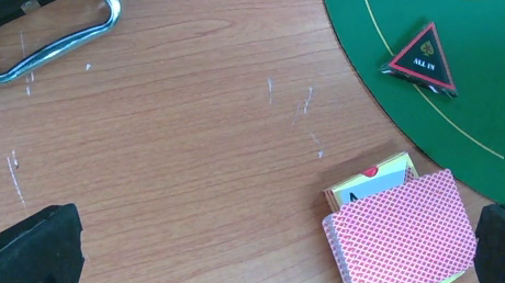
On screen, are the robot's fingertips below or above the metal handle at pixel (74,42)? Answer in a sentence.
In the picture, the robot's fingertips are below the metal handle at pixel (74,42).
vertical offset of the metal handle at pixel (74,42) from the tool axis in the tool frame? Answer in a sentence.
It's 28 mm down in the gripper's frame.
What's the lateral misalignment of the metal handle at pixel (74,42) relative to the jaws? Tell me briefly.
Approximately 138 mm left.
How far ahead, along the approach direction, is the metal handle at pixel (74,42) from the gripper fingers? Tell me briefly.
Approx. 198 mm.
